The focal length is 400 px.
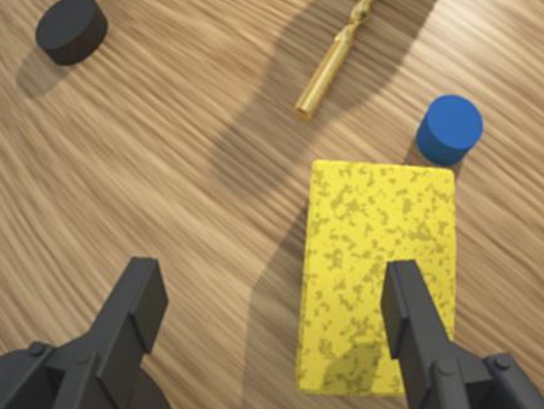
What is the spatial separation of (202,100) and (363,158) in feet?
0.306

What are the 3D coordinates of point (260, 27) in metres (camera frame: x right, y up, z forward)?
(-0.008, 0.106, 0.226)

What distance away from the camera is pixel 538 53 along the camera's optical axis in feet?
0.667

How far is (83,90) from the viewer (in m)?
0.228

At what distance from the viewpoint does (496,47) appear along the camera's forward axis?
207mm

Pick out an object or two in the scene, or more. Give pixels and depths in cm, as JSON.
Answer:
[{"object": "sponge", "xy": [351, 268], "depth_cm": 14.6}, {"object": "cap", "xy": [71, 29], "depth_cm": 21.8}, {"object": "cylinder", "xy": [449, 130], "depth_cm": 17.1}]

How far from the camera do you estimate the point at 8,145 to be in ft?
0.738

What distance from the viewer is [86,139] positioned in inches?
8.59

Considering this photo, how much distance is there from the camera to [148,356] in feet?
0.599

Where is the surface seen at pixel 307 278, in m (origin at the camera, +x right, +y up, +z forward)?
(0.013, -0.028, 0.147)

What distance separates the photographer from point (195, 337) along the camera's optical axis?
0.183 metres

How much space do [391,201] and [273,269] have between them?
0.219 feet

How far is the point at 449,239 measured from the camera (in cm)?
14.4
